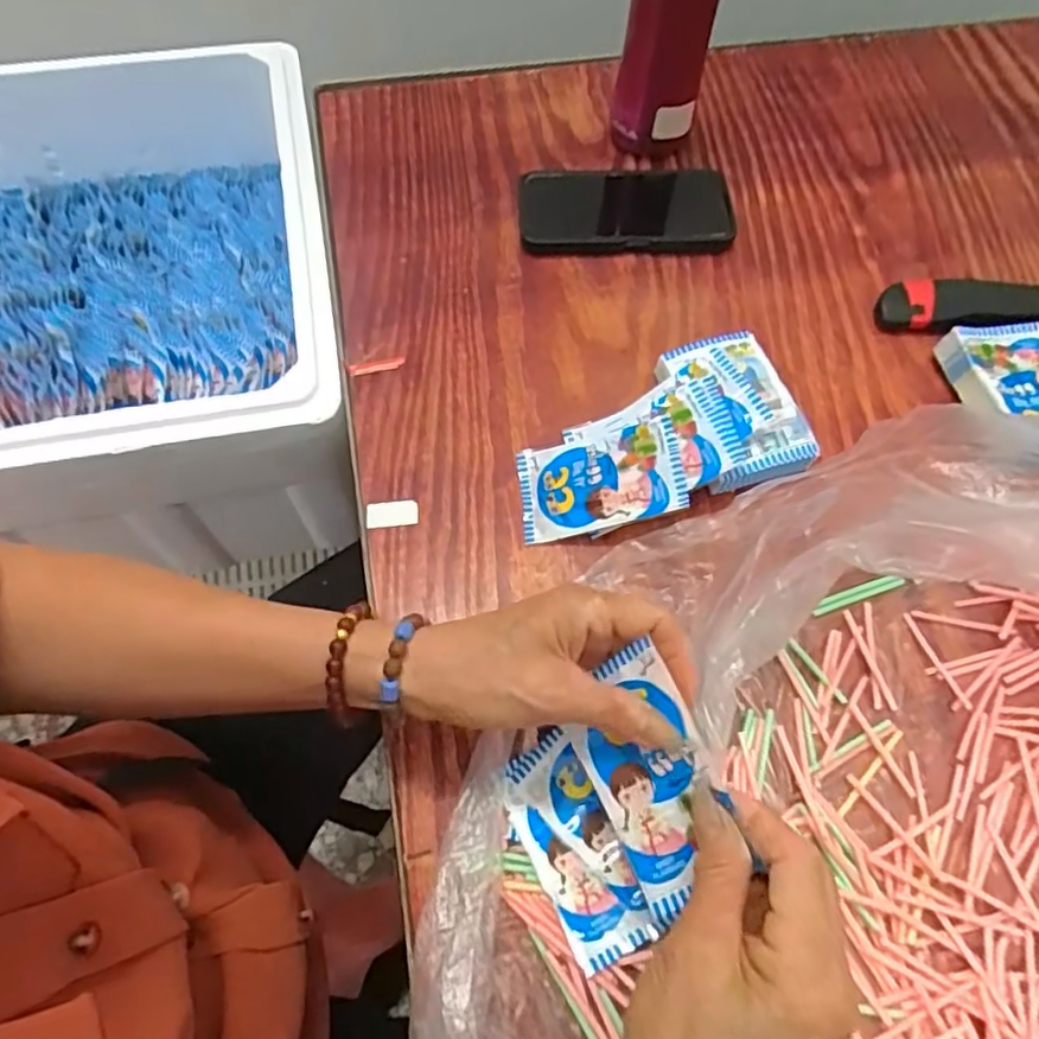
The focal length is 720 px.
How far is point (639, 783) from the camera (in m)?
0.315
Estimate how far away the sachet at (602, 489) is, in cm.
45.6
